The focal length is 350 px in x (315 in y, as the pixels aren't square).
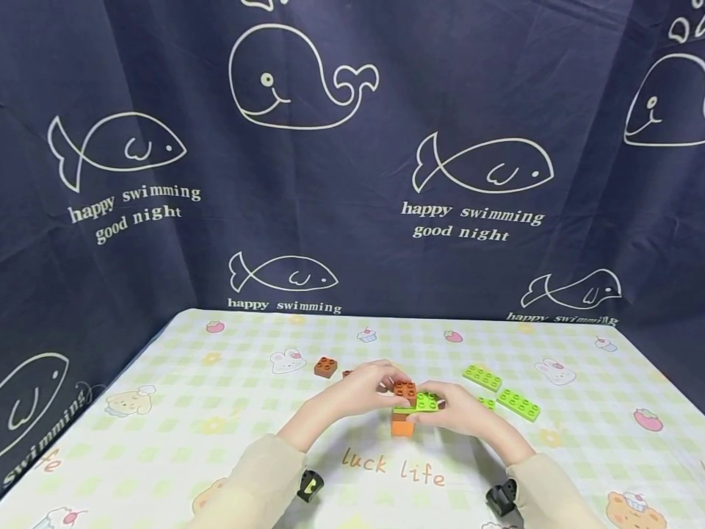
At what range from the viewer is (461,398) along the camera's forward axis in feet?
1.506

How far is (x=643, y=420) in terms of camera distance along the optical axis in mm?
526

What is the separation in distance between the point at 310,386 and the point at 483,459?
302 mm

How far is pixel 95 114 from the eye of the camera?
1.832ft

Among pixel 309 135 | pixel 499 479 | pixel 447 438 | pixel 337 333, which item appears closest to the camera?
pixel 499 479

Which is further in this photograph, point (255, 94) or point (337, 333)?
point (337, 333)

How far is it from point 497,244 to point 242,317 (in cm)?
57.6

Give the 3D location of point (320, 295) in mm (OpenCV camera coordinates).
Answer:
(-70, 76, 779)

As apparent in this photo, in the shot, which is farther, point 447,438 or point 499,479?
point 447,438

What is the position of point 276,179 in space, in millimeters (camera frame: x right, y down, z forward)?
(-135, -168, 629)

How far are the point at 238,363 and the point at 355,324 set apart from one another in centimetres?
25.1

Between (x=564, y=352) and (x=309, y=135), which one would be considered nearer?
(x=309, y=135)

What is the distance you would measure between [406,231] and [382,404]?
0.346 meters

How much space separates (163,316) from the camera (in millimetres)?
764

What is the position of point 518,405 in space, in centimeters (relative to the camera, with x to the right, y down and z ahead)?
(27.3, 25.7, 54.7)

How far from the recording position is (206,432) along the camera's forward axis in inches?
20.96

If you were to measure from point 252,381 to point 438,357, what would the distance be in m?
0.349

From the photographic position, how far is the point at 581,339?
28.11 inches

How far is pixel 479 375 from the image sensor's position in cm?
61.1

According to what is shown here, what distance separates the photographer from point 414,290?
734mm

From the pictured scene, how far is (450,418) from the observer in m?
0.446

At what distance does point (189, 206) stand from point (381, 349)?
489 mm

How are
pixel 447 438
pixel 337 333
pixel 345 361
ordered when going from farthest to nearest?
pixel 337 333, pixel 345 361, pixel 447 438
